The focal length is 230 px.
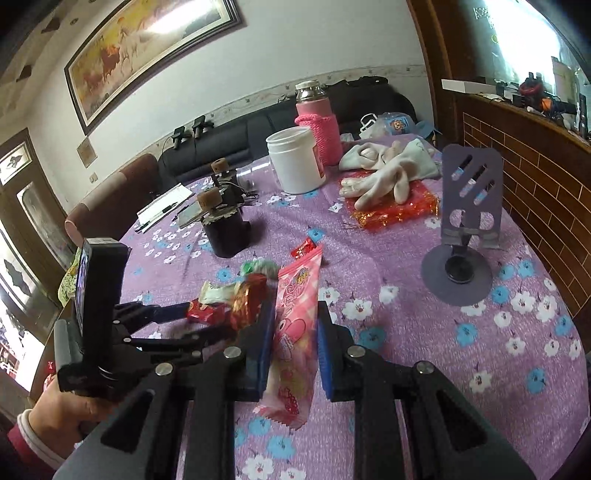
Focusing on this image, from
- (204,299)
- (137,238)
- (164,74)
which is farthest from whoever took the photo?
(164,74)

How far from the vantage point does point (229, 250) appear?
309mm

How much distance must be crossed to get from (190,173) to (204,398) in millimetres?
1671

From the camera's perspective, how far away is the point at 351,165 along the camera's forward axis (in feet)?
1.233

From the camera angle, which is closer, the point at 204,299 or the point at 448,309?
the point at 448,309

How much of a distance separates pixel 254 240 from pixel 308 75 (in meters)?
1.481

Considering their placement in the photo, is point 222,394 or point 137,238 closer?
point 222,394

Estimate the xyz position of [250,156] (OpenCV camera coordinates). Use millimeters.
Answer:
(-278, -590, 1349)

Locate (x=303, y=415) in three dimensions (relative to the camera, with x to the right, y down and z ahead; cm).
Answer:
(0.4, 7.7, 8.4)

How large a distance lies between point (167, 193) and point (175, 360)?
0.693 metres

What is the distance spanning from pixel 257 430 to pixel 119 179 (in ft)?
5.905

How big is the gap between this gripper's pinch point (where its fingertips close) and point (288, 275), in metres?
0.021

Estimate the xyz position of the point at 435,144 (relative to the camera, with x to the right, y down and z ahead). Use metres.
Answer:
(0.819, -0.603, 1.026)

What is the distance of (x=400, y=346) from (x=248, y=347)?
0.437ft

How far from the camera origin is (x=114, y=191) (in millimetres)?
1200

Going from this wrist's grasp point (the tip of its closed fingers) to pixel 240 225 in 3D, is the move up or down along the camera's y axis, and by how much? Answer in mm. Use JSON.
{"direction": "up", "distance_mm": 68}

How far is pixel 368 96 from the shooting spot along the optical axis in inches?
43.86

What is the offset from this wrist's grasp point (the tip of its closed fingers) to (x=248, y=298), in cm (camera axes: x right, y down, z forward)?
(-4.4, 1.1, 8.0)

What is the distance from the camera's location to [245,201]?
42.8cm

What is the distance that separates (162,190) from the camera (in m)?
1.531

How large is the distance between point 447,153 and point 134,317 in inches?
12.61

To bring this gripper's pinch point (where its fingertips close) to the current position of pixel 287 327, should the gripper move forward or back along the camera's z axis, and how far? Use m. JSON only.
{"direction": "back", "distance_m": 0.023}

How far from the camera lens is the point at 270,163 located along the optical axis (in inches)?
15.80

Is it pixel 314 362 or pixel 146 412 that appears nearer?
pixel 146 412

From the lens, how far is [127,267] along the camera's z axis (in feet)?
1.347

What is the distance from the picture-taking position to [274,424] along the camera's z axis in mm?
139

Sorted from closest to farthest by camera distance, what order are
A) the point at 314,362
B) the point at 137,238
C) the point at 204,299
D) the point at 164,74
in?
the point at 314,362
the point at 204,299
the point at 137,238
the point at 164,74
